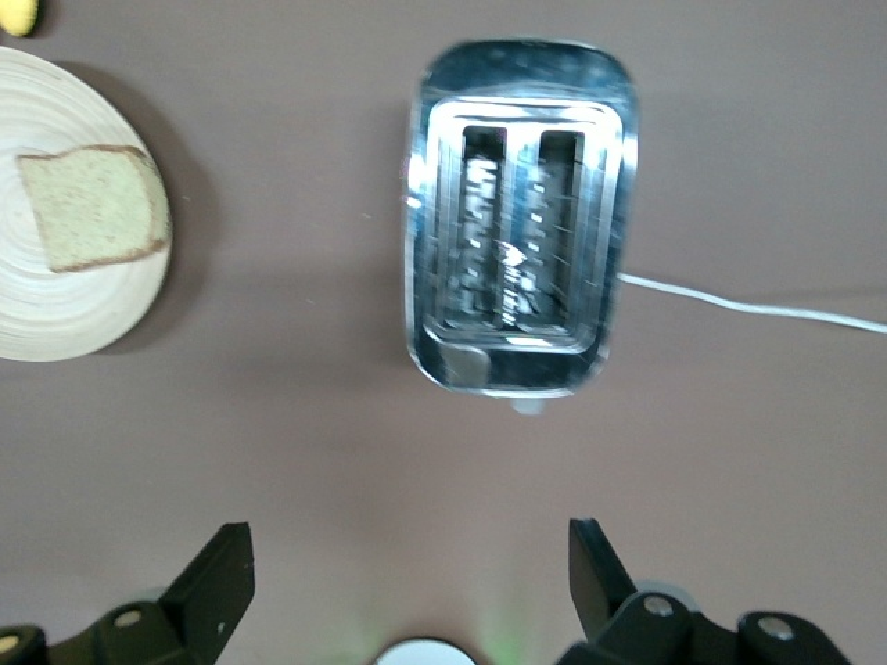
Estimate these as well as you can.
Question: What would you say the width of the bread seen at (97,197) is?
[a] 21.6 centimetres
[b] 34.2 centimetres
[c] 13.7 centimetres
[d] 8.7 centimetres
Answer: [c]

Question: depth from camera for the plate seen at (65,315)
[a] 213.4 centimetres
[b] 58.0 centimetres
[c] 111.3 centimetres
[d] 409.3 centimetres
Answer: [b]

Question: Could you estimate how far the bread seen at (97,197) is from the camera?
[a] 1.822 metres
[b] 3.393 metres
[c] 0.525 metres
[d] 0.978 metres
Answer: [c]

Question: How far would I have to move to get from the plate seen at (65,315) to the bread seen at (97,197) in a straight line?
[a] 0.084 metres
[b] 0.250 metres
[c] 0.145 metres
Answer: [c]

